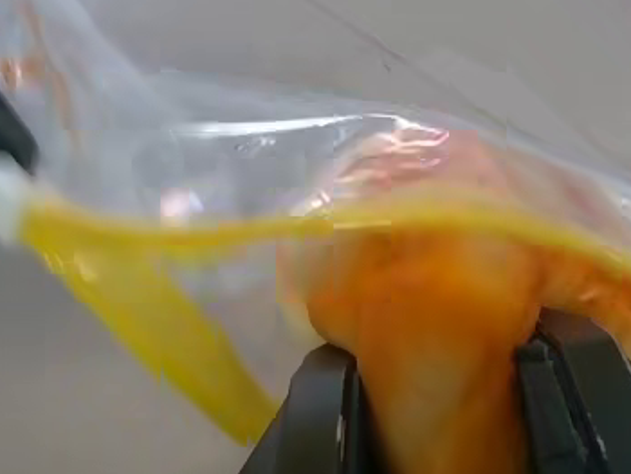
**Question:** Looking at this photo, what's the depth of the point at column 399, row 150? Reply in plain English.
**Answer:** The camera is separated from the point at column 399, row 150 by 0.11 m.

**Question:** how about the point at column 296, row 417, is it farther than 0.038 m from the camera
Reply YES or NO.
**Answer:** YES.

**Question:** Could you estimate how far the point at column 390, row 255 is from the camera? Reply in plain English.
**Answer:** The point at column 390, row 255 appears at a camera distance of 0.08 m.

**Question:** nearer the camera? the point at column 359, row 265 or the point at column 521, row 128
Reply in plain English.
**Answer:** Of the two, the point at column 359, row 265 and the point at column 521, row 128, the one nearest the camera is the point at column 359, row 265.

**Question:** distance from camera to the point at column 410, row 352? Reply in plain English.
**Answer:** The point at column 410, row 352 has a depth from the camera of 0.07 m.

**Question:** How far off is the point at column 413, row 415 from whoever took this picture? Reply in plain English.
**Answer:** From the viewpoint of this photo, the point at column 413, row 415 is 0.07 m away.

